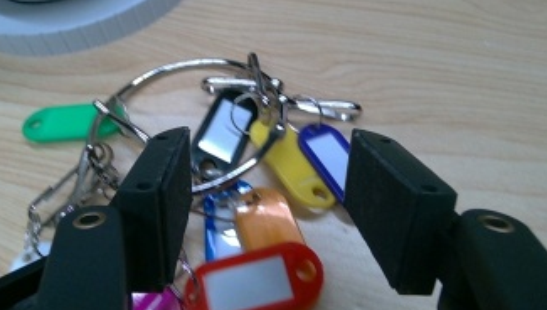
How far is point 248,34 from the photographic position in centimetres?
19.8

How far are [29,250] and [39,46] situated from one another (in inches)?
4.39

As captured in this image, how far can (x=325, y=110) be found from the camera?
168mm

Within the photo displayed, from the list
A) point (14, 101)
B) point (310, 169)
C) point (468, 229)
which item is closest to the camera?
point (468, 229)

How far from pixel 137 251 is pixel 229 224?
69 millimetres

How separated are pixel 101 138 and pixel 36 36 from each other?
0.073m

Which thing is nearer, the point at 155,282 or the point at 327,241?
the point at 155,282

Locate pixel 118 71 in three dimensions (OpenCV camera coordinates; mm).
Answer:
(-81, -44, 184)

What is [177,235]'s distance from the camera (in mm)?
83

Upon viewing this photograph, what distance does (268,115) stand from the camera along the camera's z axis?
6.15 inches

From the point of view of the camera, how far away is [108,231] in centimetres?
6.3

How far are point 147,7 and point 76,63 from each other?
0.049 metres

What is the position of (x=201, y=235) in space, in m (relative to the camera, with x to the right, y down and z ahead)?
(-0.028, 0.031, 0.141)

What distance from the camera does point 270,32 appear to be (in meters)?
0.200

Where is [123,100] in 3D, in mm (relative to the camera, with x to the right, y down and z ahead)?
(-74, -27, 173)

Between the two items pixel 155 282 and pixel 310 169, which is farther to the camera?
pixel 310 169

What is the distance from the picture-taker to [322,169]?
14.9 centimetres

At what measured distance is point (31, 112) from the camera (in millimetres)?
170

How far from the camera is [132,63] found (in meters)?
0.187

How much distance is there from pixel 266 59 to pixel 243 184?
7.6 cm

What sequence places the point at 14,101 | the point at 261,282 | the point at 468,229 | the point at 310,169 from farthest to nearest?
the point at 14,101 > the point at 310,169 > the point at 261,282 > the point at 468,229

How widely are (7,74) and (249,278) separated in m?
0.169

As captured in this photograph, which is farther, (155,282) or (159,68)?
(159,68)
